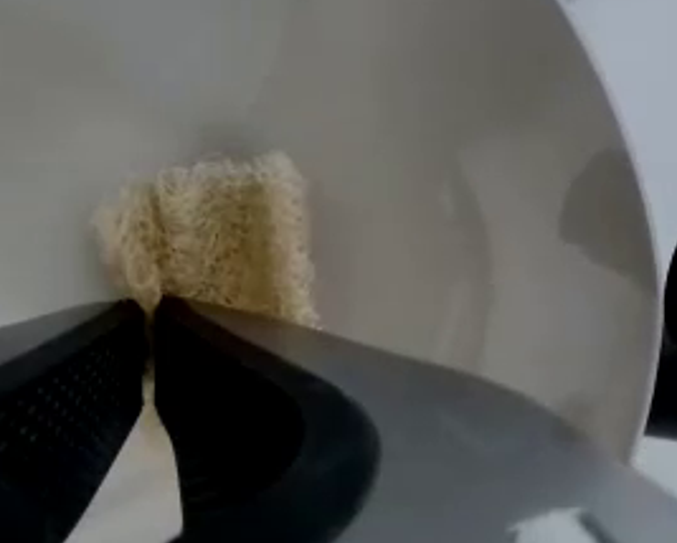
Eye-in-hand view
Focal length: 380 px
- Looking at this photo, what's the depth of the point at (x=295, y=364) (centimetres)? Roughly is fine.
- 8 cm
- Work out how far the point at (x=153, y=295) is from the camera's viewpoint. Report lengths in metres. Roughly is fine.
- 0.11 m
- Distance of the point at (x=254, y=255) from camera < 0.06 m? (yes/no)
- No
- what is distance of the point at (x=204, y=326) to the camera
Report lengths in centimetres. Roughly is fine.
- 10 cm
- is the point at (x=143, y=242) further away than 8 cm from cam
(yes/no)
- Yes
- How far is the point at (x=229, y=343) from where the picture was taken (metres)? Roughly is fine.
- 0.09 m
